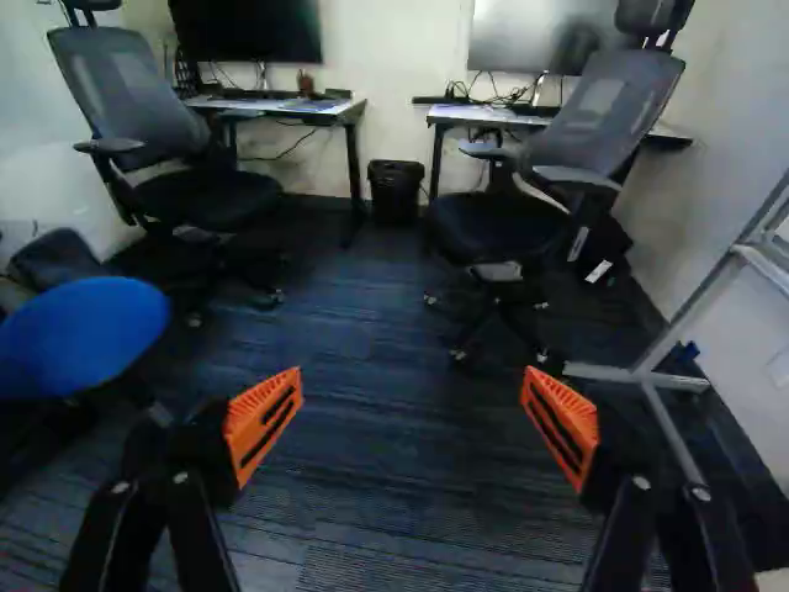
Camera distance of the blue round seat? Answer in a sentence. The blue round seat sits about 0.56 m away.
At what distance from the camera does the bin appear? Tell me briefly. Approximately 1.95 m.
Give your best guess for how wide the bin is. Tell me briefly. Around 0.32 m across.
